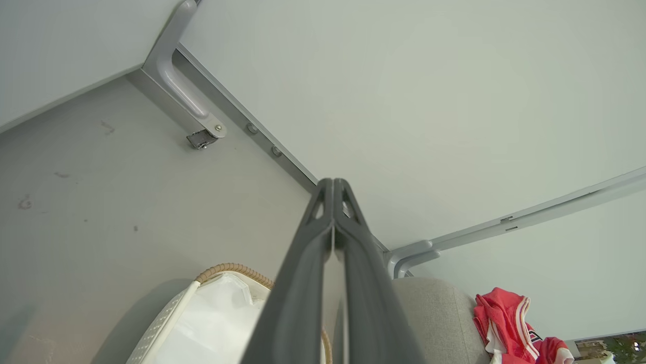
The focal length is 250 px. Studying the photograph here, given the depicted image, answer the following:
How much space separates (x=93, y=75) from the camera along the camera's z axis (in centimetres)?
37.5

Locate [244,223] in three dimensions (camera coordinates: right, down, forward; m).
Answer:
(-0.190, 0.101, 0.617)

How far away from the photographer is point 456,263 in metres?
0.94

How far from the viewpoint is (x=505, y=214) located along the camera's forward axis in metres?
0.75

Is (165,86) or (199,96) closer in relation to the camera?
(165,86)

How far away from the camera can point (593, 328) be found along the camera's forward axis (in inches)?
42.28

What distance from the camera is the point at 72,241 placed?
37.0 centimetres

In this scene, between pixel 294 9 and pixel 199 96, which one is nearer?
pixel 294 9

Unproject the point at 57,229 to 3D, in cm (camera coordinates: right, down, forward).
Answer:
(-39.8, 7.1, 36.2)

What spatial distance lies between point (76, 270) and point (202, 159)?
1.018 feet

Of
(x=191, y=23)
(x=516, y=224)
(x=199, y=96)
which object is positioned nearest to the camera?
(x=191, y=23)

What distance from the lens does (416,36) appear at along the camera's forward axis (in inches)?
19.11

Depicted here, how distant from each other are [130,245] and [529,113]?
84.9cm

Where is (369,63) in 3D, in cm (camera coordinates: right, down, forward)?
(10.2, -25.9, 53.5)

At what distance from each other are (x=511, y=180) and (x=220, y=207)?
2.494ft

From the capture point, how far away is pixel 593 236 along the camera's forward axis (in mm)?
741

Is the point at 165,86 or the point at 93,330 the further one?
the point at 165,86

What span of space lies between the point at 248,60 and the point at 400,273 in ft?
2.90

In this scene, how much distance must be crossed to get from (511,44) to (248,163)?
0.66 meters

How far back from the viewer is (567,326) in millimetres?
1103

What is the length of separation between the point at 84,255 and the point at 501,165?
0.89 meters

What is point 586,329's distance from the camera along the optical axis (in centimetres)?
108.9

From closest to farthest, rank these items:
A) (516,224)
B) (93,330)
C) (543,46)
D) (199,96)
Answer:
(93,330), (543,46), (199,96), (516,224)
